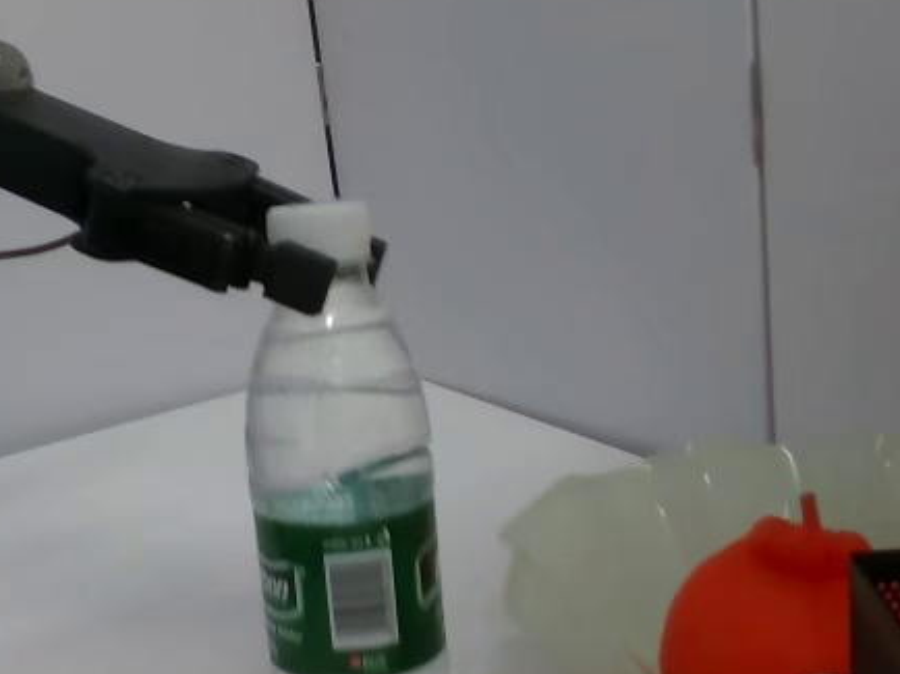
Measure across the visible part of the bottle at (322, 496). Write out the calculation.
Actual span ≈ 6.1 cm
Endpoints: (253, 502), (431, 488)
Span in the image = √((431 - 253)² + (502 - 488)²) = 179 px
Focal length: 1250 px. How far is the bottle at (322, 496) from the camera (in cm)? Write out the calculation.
Depth = focal length × actual span / span in the image = 1250 × 6.1 / 179 = 42.6 cm
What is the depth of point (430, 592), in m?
0.43
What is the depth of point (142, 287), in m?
0.91
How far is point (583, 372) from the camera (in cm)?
74.3
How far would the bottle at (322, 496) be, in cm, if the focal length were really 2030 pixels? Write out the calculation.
Depth = focal length × actual span / span in the image = 2030 × 6.1 / 179 = 69.2 cm
